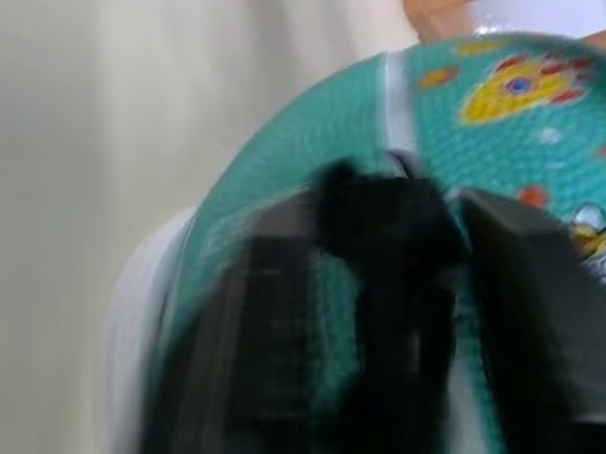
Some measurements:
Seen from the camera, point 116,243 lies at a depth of 185 millimetres.
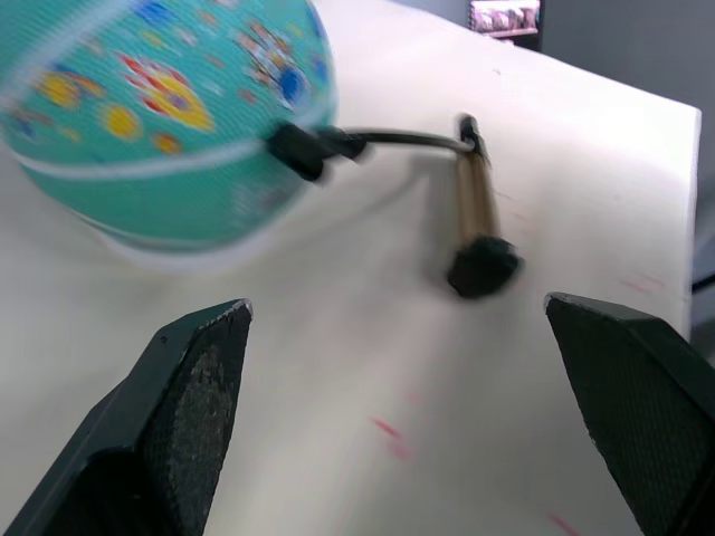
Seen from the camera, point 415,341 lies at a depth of 243 millimetres.
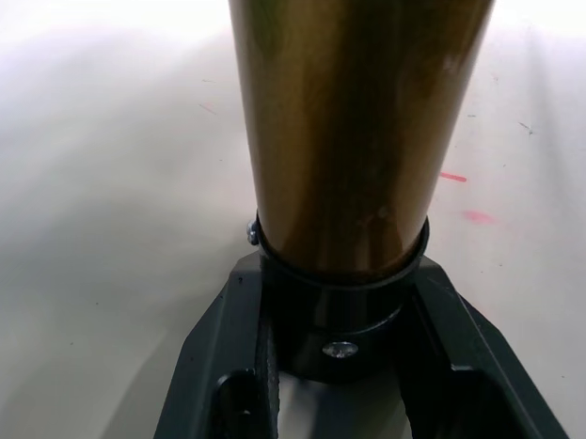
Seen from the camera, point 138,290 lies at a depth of 99 millimetres.
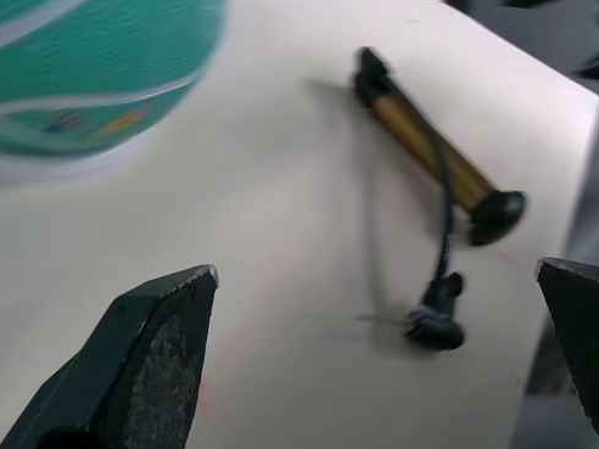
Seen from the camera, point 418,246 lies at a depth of 290 millimetres.
